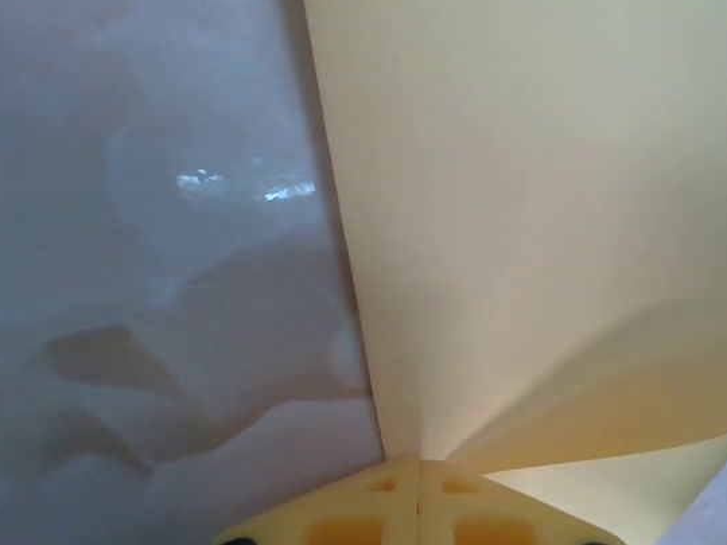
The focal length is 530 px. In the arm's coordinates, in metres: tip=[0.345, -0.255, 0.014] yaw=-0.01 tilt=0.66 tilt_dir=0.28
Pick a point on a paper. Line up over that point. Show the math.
Paper: at (532, 207)
Where the gripper would land: (413, 480)
Offset right in the picture ≈ 0.025 m
Offset up in the picture ≈ 0.047 m
Picture right, in the arm's axes = (cos(yaw), sin(yaw)) = (cos(-0.01), sin(-0.01)) = (1.000, -0.010)
Picture up, in the arm's axes = (-sin(yaw), cos(yaw)) = (0.010, 1.000)
Move = offset right * picture right + offset up * picture up = 0.025 * (1.000, -0.010) + 0.047 * (0.010, 1.000) = (0.025, 0.047) m
New position = tip + move = (0.345, -0.255) + (0.025, 0.047) = (0.370, -0.208) m
Distance to move = sqrt(0.025^2 + 0.047^2) = 0.053 m
Lined up before moving (within 0.02 m)? 0.053 >= 0.02, so no
